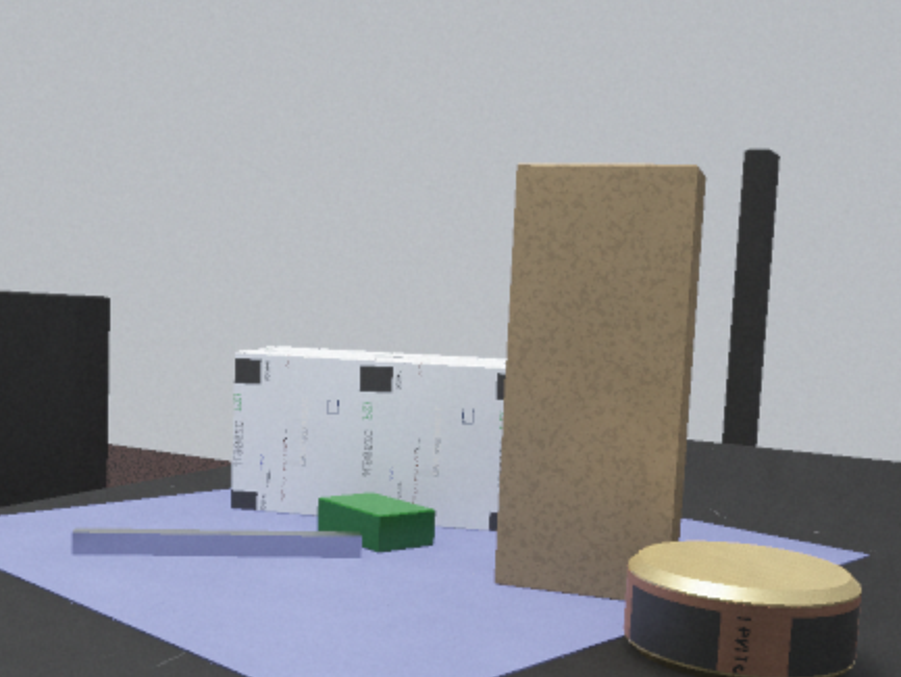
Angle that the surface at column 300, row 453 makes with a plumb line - 0 deg
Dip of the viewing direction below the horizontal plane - 2 deg
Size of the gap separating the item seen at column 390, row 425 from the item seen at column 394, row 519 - 0.5in
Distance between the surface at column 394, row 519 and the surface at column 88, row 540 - 5.9in
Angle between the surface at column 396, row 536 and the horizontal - 90 deg
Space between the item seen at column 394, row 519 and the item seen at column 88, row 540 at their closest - 0.3in
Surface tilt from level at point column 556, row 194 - 90 deg
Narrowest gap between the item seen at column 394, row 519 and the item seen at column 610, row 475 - 2.0in
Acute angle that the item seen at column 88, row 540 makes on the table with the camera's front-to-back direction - 79 deg
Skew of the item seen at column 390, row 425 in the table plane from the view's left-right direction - 9 deg
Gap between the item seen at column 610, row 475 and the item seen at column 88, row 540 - 2.8in
